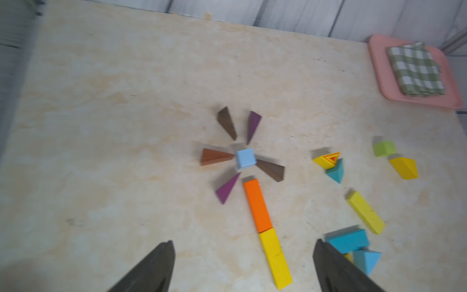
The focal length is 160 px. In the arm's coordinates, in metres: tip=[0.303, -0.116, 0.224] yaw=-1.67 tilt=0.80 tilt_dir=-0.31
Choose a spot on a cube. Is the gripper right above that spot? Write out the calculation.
Cube: at (246, 159)
Where the gripper would land: (214, 222)
Offset right in the picture ≈ 0.052 m
Offset up in the picture ≈ 0.106 m
Picture right, in the arm's axes = (cos(yaw), sin(yaw)) = (cos(-1.67), sin(-1.67)) = (-0.099, -0.995)
Picture up, in the arm's axes = (-sin(yaw), cos(yaw)) = (0.995, -0.099)
Move = offset right × picture right + offset up × picture up = 0.052 × (-0.099, -0.995) + 0.106 × (0.995, -0.099) = (0.100, -0.062) m
Goal = tip + move = (0.303, -0.116) + (0.100, -0.062) = (0.403, -0.178) m
Length of the move = √(0.100² + (-0.062)²) = 0.118 m
Lined up (within 0.02 m)? 0.118 ≥ 0.02, so no
